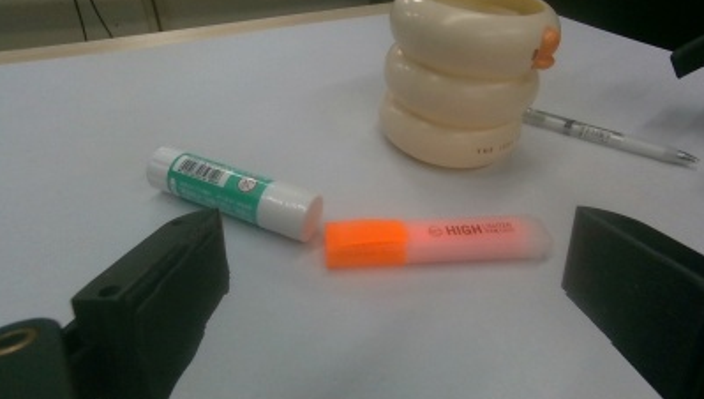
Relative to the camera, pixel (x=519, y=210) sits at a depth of 0.23 metres.
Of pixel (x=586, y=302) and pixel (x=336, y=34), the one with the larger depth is pixel (x=336, y=34).
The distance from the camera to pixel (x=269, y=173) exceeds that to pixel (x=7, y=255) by 0.06 metres.
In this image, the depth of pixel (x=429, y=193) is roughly 0.24 metres.
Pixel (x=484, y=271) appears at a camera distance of 0.19 metres.
